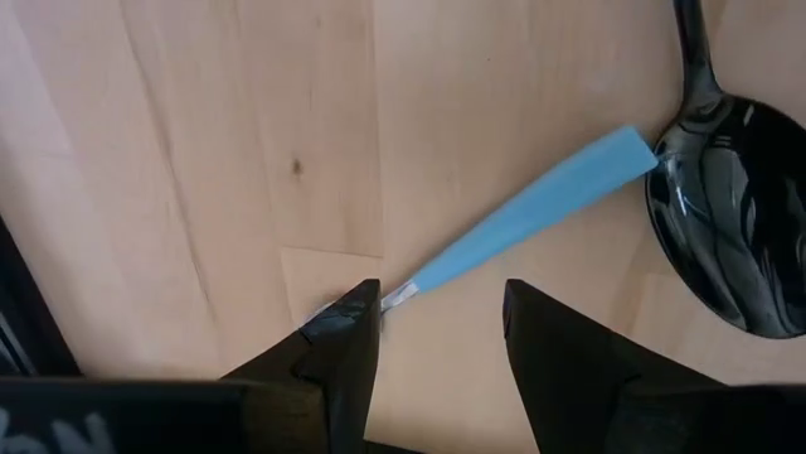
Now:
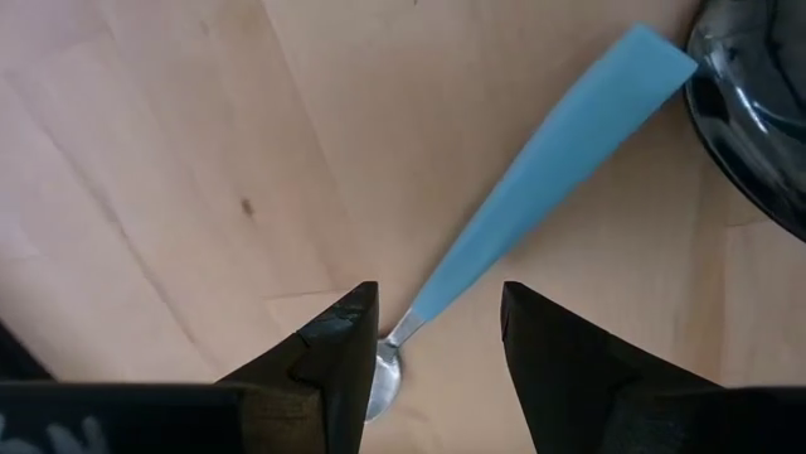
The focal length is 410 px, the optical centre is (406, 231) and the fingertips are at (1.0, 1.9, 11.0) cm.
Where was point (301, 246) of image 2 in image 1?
[332, 211]
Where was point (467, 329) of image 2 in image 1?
[455, 304]
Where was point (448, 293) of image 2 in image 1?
[445, 274]
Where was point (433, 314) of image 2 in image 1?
[428, 288]
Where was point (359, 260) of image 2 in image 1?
[376, 232]
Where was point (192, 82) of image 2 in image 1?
[288, 58]
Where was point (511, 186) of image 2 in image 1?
[517, 205]
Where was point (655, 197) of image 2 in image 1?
[609, 240]
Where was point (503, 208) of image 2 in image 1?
[507, 219]
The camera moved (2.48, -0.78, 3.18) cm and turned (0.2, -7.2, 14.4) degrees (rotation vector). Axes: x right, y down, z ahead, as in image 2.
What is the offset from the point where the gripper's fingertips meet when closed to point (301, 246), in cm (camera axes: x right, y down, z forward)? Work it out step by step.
Match in image 1: (332, 211)
Lens distortion: small
Corrected for the turn = (332, 211) rotated by (-0.2, 7.2, -14.4) degrees = (381, 225)
Disparity in x = 381 - 301 = 80 px
Pixels from centre = 381 - 406 = -25 px
Depth = (focal length * move right - pixels from centre * move ahead) / disparity = (410 * 2.48 - (-25) * 3.18) / 80 = (1016.8 - (-79.5)) / 80 = 1096.3 / 80 = 13.7 cm
Right of the camera = (x - centre x) * depth / focal length = (301 - 406) * 13.7 / 410 = -3.5 cm
Down from the camera = (y - centre y) * depth / focal length = (246 - 231) * 13.7 / 410 = 0.5 cm
Offset = (right, down, depth) - fingertips = (-3.5, 0.5, 13.7) - (1.0, 1.9, 11.0) = (-4.5, -1.4, 2.7) cm
If I closed now, would that point be between the fingertips? no
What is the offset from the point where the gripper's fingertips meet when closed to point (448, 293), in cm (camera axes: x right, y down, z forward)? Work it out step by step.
Match in image 1: (445, 274)
Lens distortion: small
Corrected for the turn = (445, 274) rotated by (-0.2, 7.2, -14.4) degrees = (507, 259)
Disparity in x = 507 - 448 = 59 px
Pixels from centre = 507 - 406 = 101 px
Depth = (focal length * move right - pixels from centre * move ahead) / disparity = (410 * 2.48 - 101 * 3.18) / 59 = (1016.8 - 321.18) / 59 = 695.62 / 59 = 11.8 cm
Right of the camera = (x - centre x) * depth / focal length = (448 - 406) * 11.8 / 410 = 1.2 cm
Down from the camera = (y - centre y) * depth / focal length = (293 - 231) * 11.8 / 410 = 1.8 cm
Offset = (right, down, depth) - fingertips = (1.2, 1.8, 11.8) - (1.0, 1.9, 11.0) = (0.2, -0.1, 0.8) cm
If I closed now, would that point be between the fingertips? maybe
